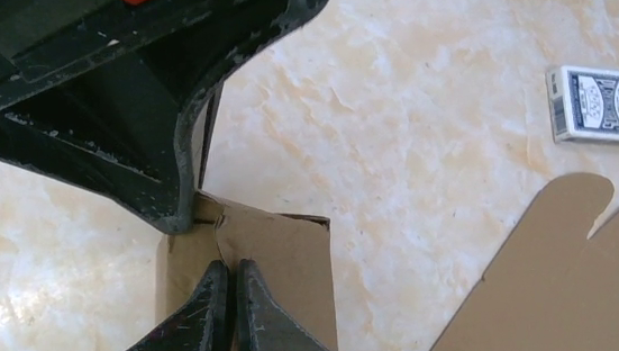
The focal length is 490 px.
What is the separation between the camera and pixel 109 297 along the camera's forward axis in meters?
0.318

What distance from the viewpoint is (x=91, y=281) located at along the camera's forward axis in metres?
0.317

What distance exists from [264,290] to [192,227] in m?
0.051

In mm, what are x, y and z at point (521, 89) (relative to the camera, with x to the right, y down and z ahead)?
(187, -76, 466)

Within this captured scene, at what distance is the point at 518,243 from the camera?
428mm

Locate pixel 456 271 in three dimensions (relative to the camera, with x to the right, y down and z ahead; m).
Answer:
(0.117, 0.078, 0.406)

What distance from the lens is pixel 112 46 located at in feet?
0.248

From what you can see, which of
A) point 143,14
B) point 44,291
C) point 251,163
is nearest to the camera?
point 143,14

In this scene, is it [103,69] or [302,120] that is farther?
[302,120]

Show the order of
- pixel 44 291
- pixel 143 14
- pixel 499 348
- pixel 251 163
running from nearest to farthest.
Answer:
pixel 143 14, pixel 44 291, pixel 251 163, pixel 499 348

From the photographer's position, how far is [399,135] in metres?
0.417

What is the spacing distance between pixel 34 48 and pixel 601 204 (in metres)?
0.493

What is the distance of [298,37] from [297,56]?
1.7 cm

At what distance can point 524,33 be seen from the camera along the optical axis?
0.481m

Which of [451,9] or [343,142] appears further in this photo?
[451,9]

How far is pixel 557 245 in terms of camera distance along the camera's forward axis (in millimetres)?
439

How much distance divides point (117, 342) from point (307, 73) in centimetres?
25.1

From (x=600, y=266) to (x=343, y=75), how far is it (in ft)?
0.909

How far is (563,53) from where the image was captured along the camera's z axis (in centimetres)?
49.0

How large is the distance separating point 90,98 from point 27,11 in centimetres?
4.7

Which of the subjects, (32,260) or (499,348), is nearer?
(32,260)

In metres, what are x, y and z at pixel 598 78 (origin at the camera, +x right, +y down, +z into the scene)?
(0.254, -0.085, 0.471)

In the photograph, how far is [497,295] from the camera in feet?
1.347
